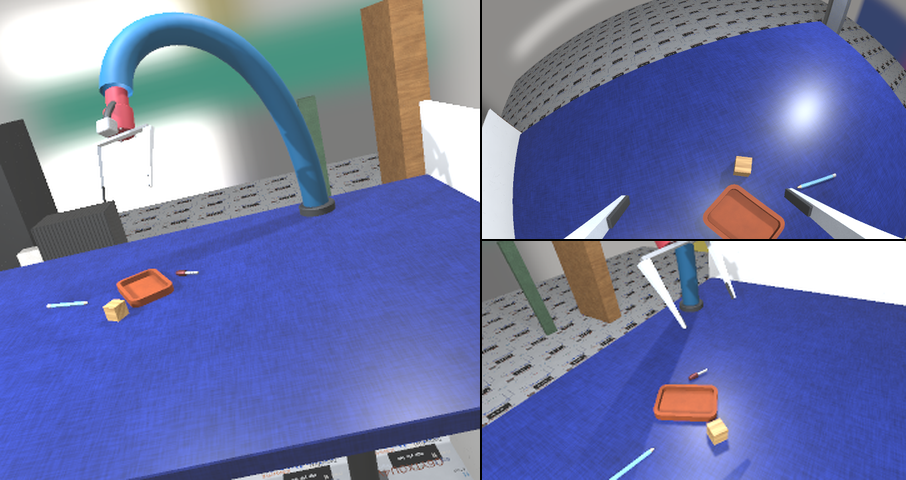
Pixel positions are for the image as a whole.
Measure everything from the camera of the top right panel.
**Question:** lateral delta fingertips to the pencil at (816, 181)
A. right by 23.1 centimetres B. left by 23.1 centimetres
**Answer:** A

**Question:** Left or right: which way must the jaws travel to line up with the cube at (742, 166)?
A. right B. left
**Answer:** A

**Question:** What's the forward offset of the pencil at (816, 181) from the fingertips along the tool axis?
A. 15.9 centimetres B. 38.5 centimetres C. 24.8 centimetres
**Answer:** A

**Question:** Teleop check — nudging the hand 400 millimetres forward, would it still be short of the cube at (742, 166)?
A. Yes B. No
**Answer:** B

